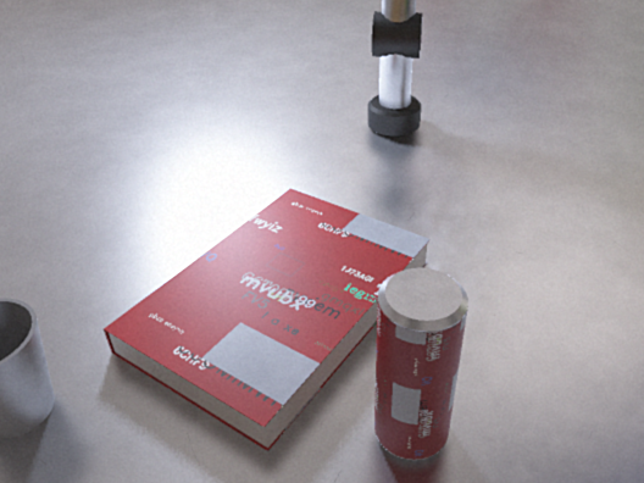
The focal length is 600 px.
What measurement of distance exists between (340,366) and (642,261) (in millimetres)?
315

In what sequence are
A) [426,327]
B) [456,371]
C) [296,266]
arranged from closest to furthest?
[426,327] < [456,371] < [296,266]

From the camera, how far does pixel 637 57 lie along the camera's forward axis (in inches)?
38.02

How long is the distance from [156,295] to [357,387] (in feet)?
0.610

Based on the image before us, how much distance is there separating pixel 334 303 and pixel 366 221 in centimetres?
11.8

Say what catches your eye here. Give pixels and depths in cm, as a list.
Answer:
- book (267, 312): 49.3 cm
- cup (9, 383): 40.8 cm
- can (417, 360): 34.9 cm

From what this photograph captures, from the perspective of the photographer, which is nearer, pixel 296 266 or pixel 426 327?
pixel 426 327

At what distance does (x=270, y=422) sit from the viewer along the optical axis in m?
0.417

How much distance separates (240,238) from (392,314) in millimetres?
262

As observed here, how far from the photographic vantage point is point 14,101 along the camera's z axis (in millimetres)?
902

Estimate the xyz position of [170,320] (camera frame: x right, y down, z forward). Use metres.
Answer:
(-0.122, 0.063, 0.491)

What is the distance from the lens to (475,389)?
1.509 ft

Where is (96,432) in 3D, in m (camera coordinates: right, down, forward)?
(-0.163, 0.138, 0.445)

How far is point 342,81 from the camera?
3.040ft

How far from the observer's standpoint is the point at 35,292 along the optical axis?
567mm

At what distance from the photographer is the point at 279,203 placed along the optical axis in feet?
2.024

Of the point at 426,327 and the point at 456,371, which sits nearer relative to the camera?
the point at 426,327

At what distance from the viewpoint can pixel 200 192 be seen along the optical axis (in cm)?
69.2
